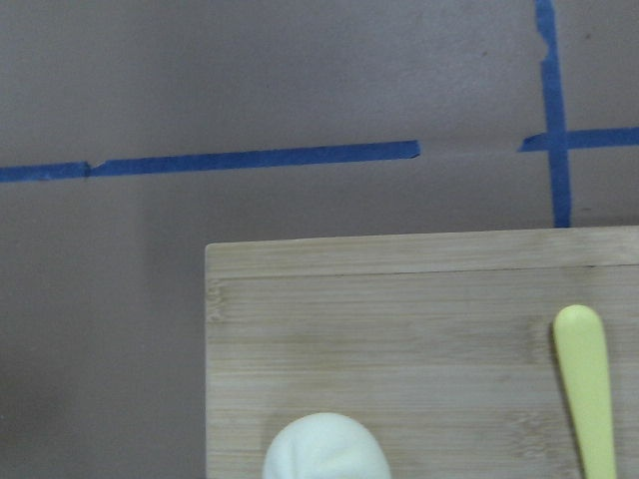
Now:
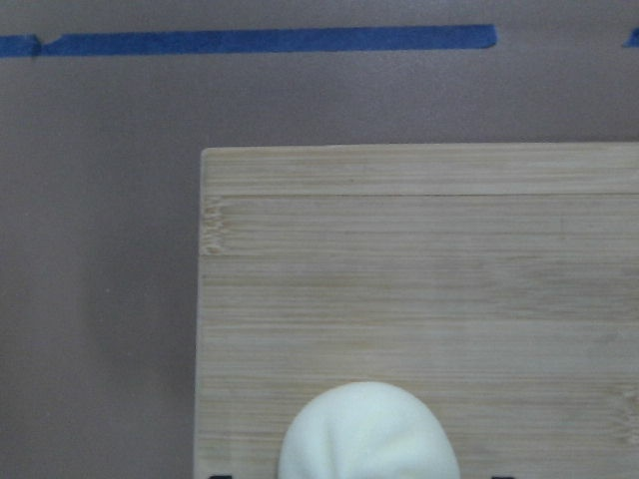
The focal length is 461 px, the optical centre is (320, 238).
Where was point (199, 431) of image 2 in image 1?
[208, 451]
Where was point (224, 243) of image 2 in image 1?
[222, 314]
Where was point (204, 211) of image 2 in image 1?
[208, 290]
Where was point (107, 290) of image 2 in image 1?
[142, 348]
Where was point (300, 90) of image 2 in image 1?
[276, 195]
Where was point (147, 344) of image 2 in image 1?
[171, 387]
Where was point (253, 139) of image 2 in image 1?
[243, 232]
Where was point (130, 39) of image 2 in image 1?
[153, 162]
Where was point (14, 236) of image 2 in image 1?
[75, 309]
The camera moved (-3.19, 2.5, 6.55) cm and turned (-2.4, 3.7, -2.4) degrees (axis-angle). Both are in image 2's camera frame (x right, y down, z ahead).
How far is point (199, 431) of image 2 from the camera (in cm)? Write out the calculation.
In image 1: (208, 451)
Lens distortion: small
With the camera's turn undone = (208, 451) rotated by (2.4, -3.7, 2.4) degrees = (170, 426)
Shift in x = 170 - 199 = -29 px
Pixels from centre = 170 - 320 = -150 px
Depth = (focal length * move right - pixels from centre * move ahead) / shift = (461 * (-3.19) - (-150) * 6.55) / (-29) = (-1470.59 - (-982.5)) / (-29) = -488.09 / (-29) = 16.8 cm
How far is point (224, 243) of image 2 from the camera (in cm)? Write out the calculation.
In image 1: (222, 314)
Lens distortion: small
With the camera's turn undone = (222, 314) rotated by (2.4, -3.7, 2.4) degrees = (188, 291)
Shift in y = 291 - 243 = 48 px
Pixels from centre = 291 - 238 = 53 px
Depth = (focal length * move down - pixels from centre * move ahead) / shift = (461 * 2.5 - 53 * 6.55) / 48 = (1152.5 - 347.15) / 48 = 805.35 / 48 = 16.8 cm
